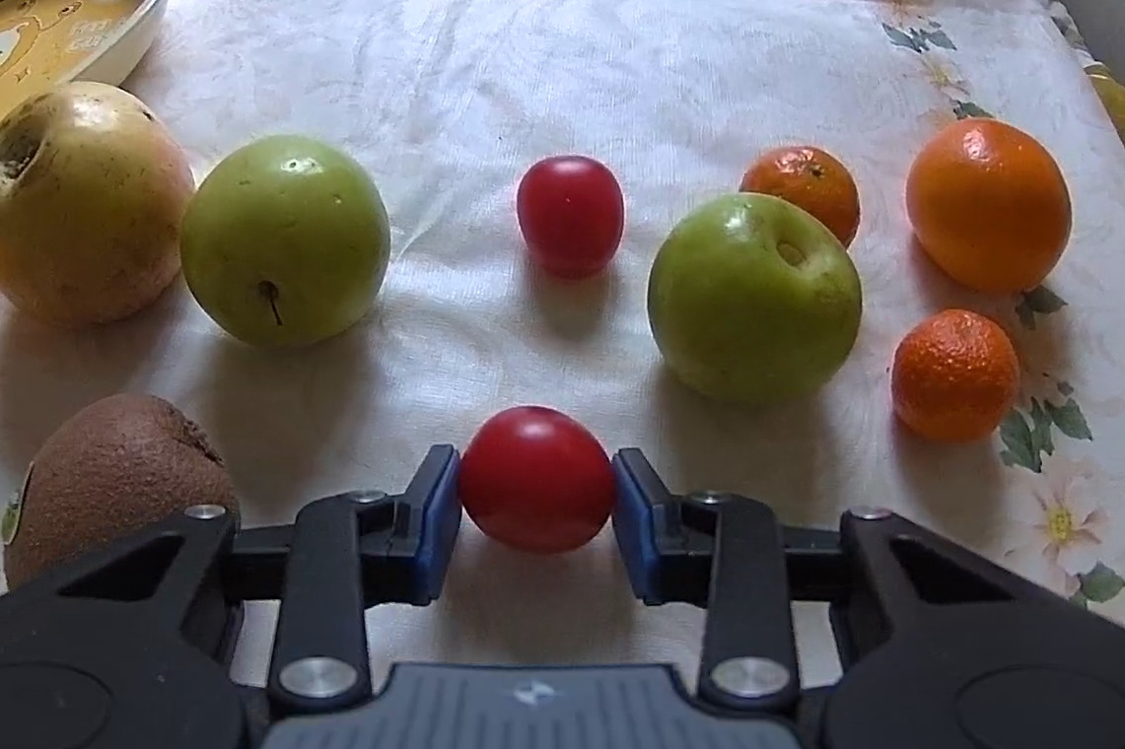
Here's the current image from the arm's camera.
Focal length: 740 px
What's the small red tomato seen at (534, 474)'s width? Measure in centimeters. No need to be exact. Answer: 3 cm
